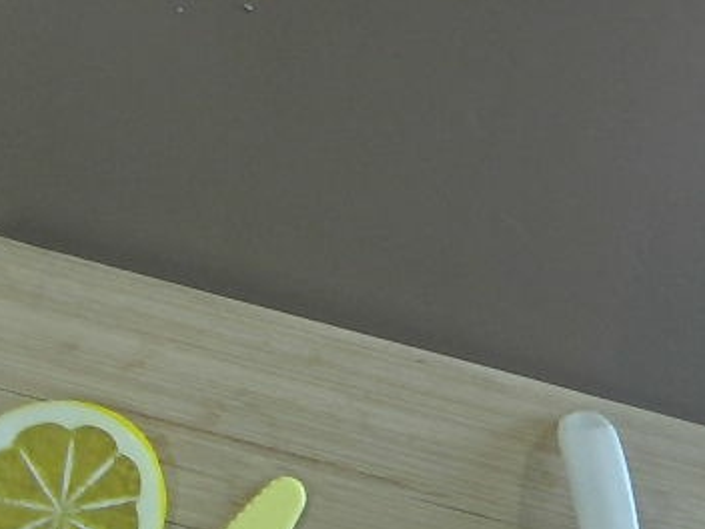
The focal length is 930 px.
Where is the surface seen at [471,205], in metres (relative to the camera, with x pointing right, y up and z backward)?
(0.039, 0.019, -0.305)

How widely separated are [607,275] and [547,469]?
0.226ft

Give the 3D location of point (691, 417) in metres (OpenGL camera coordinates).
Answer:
(0.109, -0.050, -0.297)

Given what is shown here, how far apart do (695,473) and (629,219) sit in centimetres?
8.4

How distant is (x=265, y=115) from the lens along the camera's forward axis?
0.306 metres

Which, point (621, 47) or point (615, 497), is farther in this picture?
point (621, 47)

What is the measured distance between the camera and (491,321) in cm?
29.8

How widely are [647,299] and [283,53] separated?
0.146m

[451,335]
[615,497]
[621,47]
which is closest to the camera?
[615,497]

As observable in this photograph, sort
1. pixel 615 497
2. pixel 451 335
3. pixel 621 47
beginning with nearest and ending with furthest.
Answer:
pixel 615 497 < pixel 451 335 < pixel 621 47

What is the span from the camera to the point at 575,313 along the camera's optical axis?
30.0cm

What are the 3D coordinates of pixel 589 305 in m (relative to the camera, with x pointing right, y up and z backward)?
(0.078, -0.014, -0.301)

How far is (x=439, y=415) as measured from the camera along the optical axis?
10.84 inches

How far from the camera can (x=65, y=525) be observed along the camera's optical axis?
0.257 metres

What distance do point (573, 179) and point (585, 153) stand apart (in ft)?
0.035

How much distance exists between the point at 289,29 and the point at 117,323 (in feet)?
0.370

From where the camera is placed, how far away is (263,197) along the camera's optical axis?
0.984ft

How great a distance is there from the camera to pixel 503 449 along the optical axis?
0.275m

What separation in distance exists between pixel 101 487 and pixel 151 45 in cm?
13.9

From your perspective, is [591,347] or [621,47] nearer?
[591,347]

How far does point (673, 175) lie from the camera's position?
31.3cm

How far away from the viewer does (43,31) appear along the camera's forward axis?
30.5 cm

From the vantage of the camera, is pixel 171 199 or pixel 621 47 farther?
pixel 621 47
